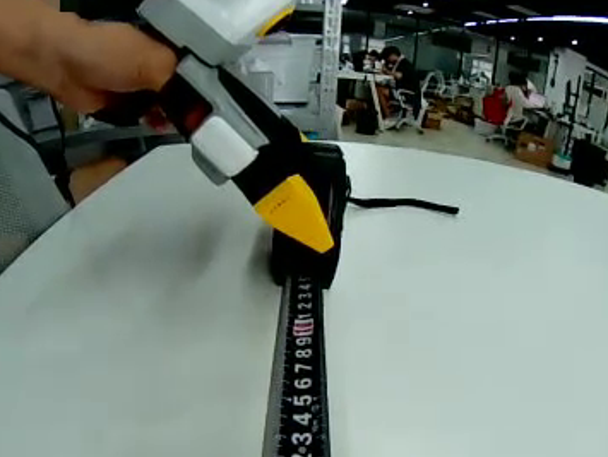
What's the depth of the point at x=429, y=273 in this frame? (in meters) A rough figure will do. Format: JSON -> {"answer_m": 0.26}
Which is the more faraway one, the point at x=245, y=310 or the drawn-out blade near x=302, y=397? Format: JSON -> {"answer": "point at x=245, y=310"}
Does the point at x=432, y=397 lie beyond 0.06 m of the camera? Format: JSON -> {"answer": true}
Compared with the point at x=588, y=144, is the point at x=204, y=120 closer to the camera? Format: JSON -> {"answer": true}
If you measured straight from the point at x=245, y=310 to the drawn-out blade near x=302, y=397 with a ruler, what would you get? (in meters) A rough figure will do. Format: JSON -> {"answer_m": 0.08}
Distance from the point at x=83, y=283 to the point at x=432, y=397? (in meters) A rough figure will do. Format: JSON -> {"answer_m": 0.25}
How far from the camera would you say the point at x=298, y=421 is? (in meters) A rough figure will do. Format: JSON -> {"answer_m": 0.13}
